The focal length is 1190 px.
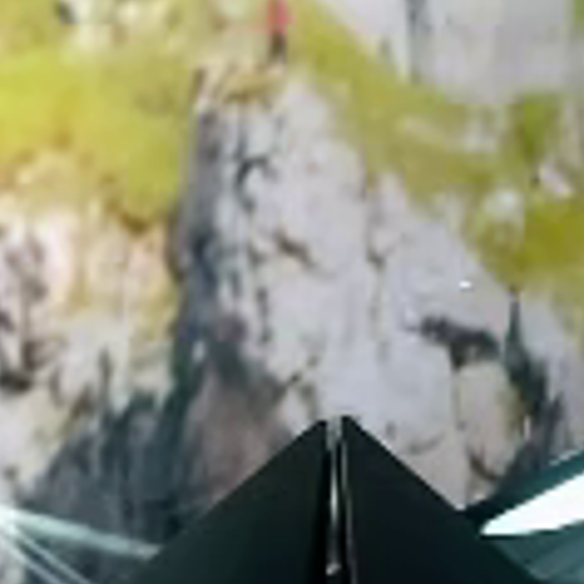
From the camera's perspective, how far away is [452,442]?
0.477 meters

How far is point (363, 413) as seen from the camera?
0.441 m

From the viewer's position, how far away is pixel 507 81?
45.8 centimetres

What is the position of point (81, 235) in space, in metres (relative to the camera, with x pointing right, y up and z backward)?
(-0.061, 0.017, -0.348)

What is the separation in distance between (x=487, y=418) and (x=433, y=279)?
0.243 feet

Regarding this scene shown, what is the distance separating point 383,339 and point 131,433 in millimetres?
110

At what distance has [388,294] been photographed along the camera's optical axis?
436mm

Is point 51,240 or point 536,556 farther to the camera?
point 536,556

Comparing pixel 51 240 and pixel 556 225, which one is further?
pixel 556 225

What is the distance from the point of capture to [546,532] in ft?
1.757

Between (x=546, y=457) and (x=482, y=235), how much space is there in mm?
118

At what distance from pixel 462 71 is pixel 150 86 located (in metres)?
0.137

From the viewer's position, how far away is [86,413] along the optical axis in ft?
1.190

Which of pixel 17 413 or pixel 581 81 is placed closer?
pixel 17 413

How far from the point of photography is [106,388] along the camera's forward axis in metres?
0.365

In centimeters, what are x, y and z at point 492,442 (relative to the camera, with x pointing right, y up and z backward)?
(8.4, -6.3, -49.4)

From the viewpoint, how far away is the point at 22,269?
33.8 centimetres

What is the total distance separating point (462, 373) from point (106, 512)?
0.537ft

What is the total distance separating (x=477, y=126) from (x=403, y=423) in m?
0.117

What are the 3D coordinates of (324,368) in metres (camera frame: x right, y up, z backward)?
(0.011, -0.027, -0.423)

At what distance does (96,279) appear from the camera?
35.4 cm
